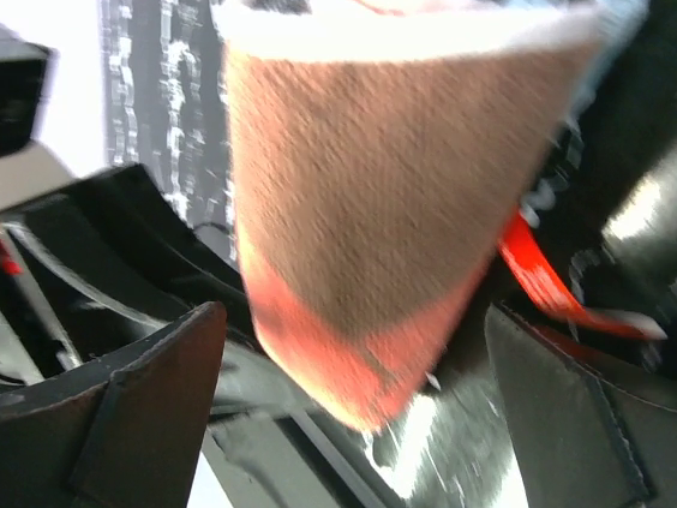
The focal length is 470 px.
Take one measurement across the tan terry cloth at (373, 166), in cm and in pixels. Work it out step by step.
Real size ≈ 6.9 cm
Opposite edges: (228, 95), (501, 229)
Size in pixels = √((501 − 228)² + (229 − 95)²) = 304 px
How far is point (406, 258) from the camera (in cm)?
11.2
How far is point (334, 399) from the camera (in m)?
0.151
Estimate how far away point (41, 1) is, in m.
0.494
